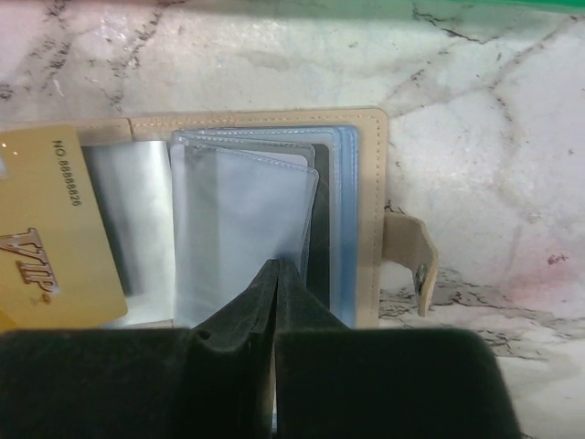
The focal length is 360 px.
In this picture, how far from the camera is the point at [279, 289]?
Answer: 109 millimeters
Is the camera more than 300 millimeters away from the point at [290, 77]? Write 1 for yes and 0 for no.
Answer: 0
How far is the point at [290, 77] from the point at [167, 15]?
Answer: 51 millimeters
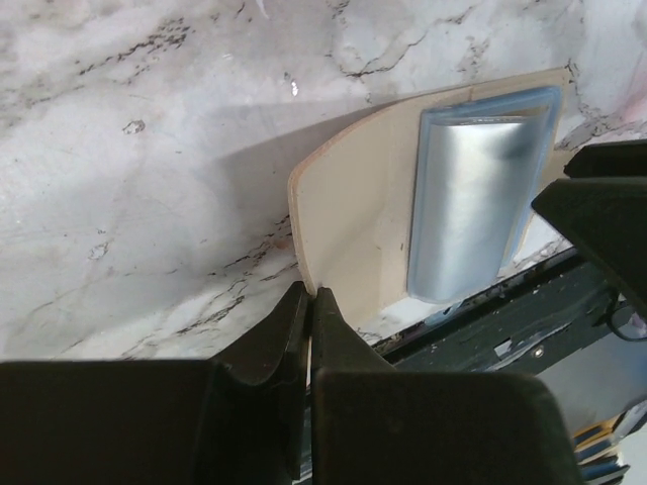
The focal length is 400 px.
In this picture, how far from the camera is the point at [360, 159]?
Answer: 148 millimeters
Is the camera more than 200 millimeters away from the point at [500, 288]? Write 1 for yes and 0 for no.
Answer: 1
How far is the point at [199, 179] from the point at [336, 258]?
Answer: 61 millimeters
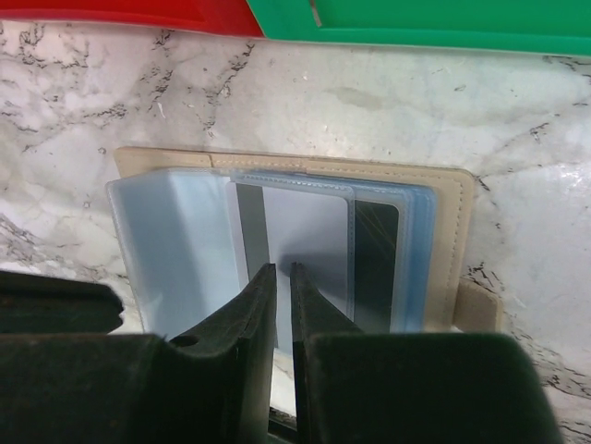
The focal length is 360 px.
In this picture, how far from the camera is the point at [568, 155]?
Answer: 104 millimeters
Is the camera more than 70 millimeters away from the point at [36, 324]? Write 1 for yes and 0 for no.
Answer: 1
How far is the point at [36, 324] from the point at [113, 202]?
Answer: 58 millimeters
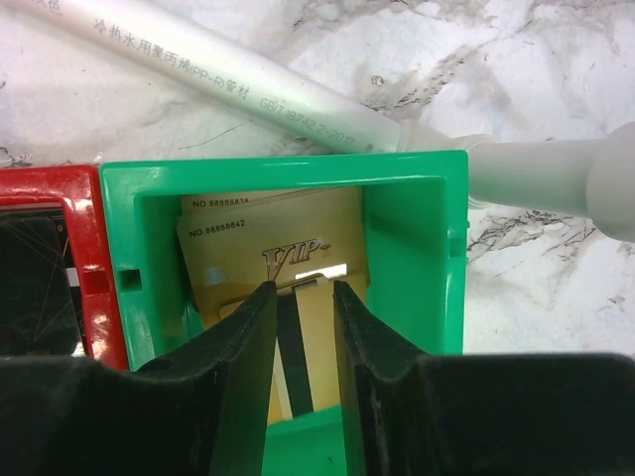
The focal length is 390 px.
In this picture, how far from the camera is the point at [214, 170]?
Answer: 119 millimeters
Is the camera more than 320 millimeters away from the point at [20, 253]? Write 1 for yes and 0 for no.
Answer: 0
How far is the point at [106, 275] from the point at [214, 170]?
Answer: 46 millimeters
